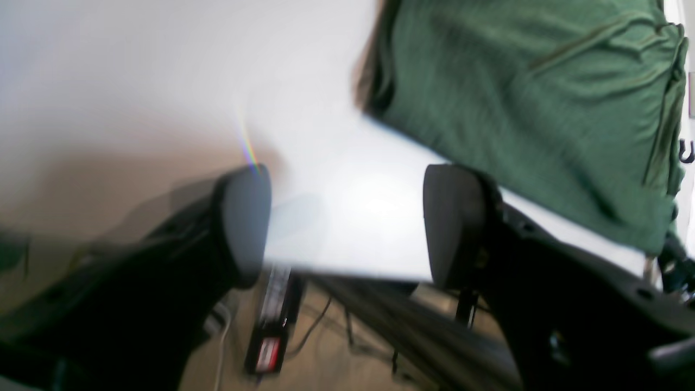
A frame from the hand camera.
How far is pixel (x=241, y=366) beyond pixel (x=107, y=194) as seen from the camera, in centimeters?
76

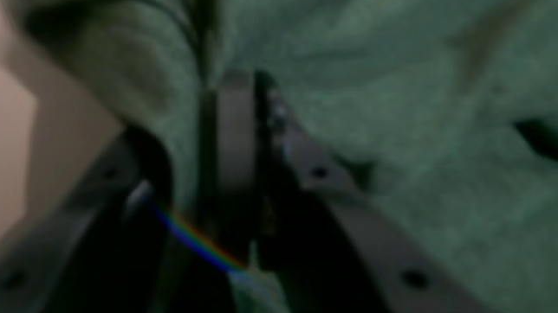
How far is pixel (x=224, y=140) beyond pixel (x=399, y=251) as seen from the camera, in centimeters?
3

